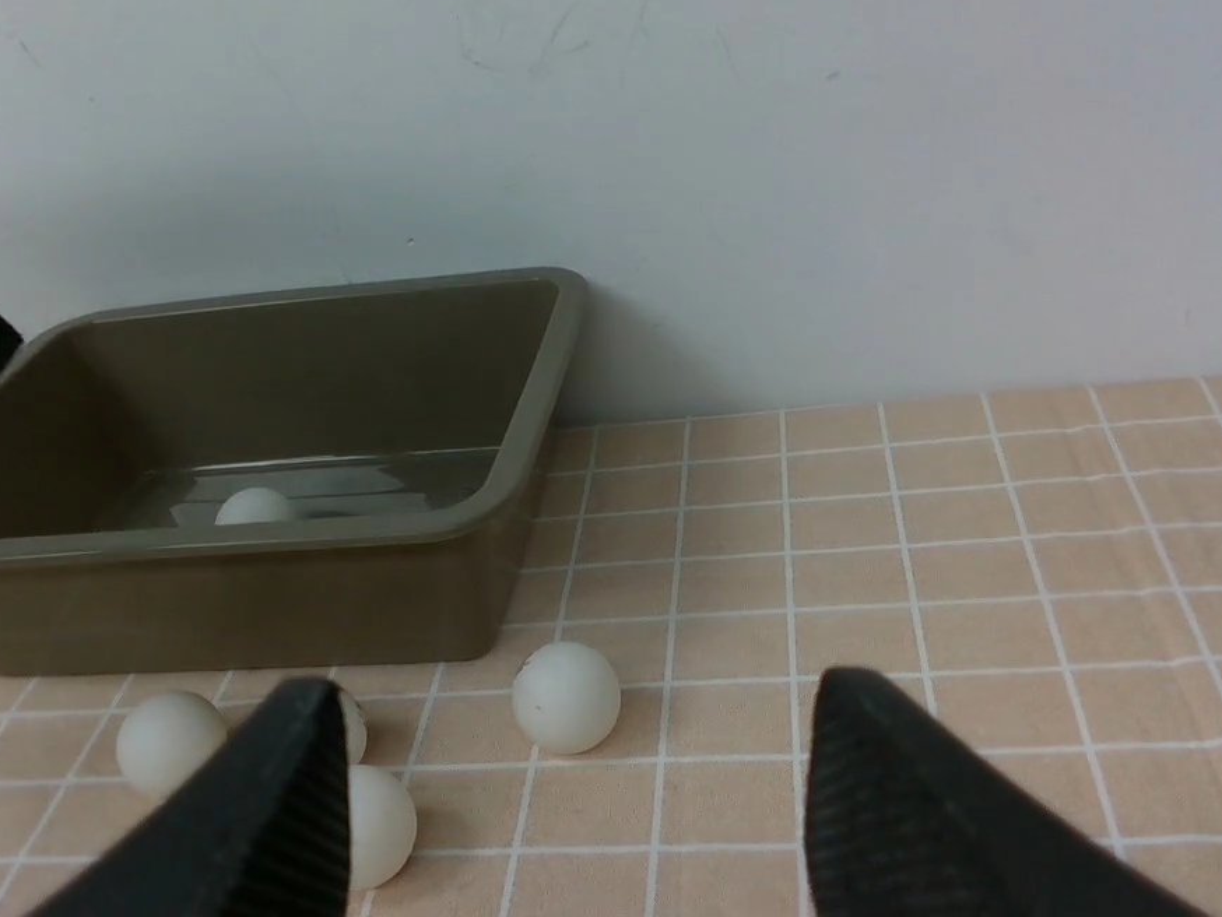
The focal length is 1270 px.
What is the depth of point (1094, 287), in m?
0.593
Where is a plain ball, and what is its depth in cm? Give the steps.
Location: (564, 688)
Endpoints: (566, 642), (566, 754)
Span in the image = 754 - 642 = 112 px
Real span ≈ 4.0 cm
Distance = focal length * real span / span in the image = 1270 * 4.0 / 112 = 45.4 cm
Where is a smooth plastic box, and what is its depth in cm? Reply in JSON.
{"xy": [358, 397], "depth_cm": 67.2}
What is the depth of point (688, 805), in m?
0.437
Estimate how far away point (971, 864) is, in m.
0.081
